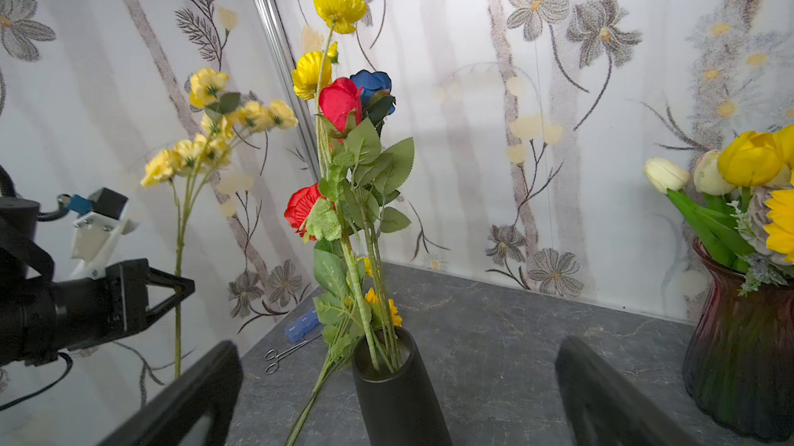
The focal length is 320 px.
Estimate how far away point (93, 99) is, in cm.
56.1
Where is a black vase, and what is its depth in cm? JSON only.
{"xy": [399, 403], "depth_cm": 31.9}
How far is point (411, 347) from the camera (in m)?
0.356
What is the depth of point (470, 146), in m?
0.656
